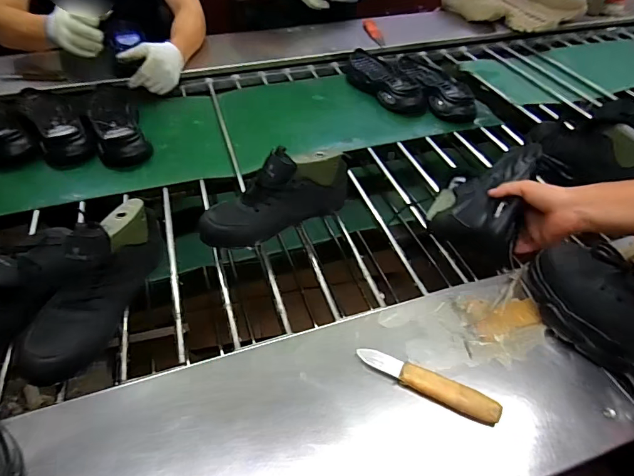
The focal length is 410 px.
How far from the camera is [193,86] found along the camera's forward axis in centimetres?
104.0

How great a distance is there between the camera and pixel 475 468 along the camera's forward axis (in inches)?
16.22

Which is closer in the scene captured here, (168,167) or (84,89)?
(168,167)

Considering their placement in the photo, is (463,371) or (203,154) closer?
(463,371)

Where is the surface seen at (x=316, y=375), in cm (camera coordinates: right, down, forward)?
(0.0, 16.1, 48.3)

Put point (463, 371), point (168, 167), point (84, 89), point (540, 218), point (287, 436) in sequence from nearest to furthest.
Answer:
point (287, 436) < point (463, 371) < point (540, 218) < point (168, 167) < point (84, 89)

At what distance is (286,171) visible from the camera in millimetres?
625

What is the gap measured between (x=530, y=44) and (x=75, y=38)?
1.26 metres

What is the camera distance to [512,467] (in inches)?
16.25

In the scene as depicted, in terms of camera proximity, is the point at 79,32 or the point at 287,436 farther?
the point at 79,32

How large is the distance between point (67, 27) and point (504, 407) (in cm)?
101.9

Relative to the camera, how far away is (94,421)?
0.43 m

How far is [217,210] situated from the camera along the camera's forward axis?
24.63 inches

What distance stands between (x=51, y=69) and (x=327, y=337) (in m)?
1.23

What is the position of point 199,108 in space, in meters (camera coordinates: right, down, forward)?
(-0.275, -0.305, 0.968)

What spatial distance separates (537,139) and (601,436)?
57.5 centimetres

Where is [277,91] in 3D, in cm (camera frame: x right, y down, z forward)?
(-10.1, -37.1, 104.7)

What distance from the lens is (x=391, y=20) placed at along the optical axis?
1427 millimetres

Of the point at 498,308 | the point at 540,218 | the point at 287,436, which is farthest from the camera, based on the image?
the point at 540,218

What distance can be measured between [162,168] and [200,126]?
0.496 feet

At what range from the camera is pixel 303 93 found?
3.415 feet

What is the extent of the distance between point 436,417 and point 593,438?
0.536 ft

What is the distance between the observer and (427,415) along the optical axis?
1.476ft
